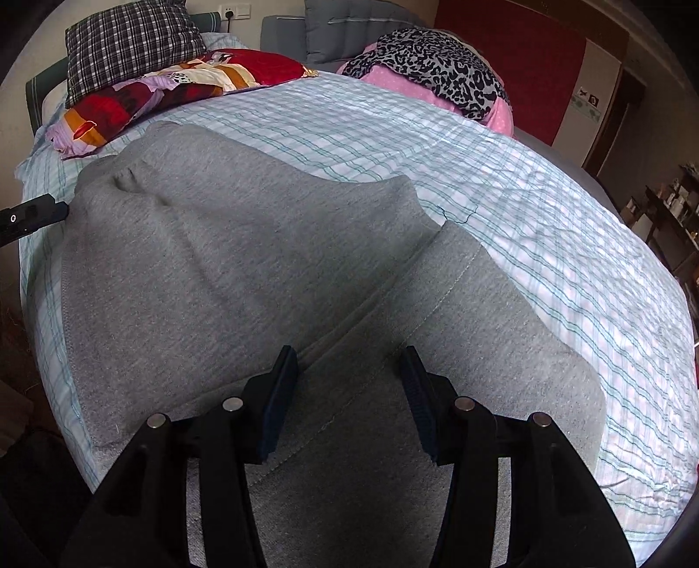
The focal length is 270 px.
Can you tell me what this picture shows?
A black gripper is positioned over a grey garment spread on a bed with a checked sheet, with pillows and other fabric items further back.

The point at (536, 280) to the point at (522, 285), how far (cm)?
2.7

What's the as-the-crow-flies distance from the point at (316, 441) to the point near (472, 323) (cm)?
9.5

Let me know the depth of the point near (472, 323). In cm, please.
12.9

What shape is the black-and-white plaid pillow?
It is roughly square with soft edges.

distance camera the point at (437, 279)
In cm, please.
13.6

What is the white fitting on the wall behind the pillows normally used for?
It is a power socket, used to plug in electrical devices.

